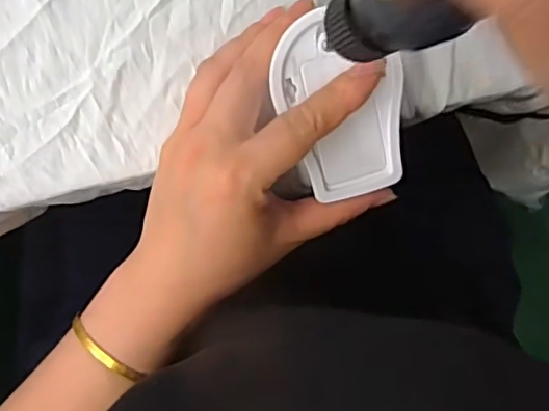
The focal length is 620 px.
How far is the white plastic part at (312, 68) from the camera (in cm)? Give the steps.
Edges: (325, 6), (325, 204)
True span ≈ 9.4 cm
Apparent span = 204 − 6 = 198 px
Distance from the camera = focal length × true span ÷ apparent span = 620 × 9.4 ÷ 198 = 29.4 cm
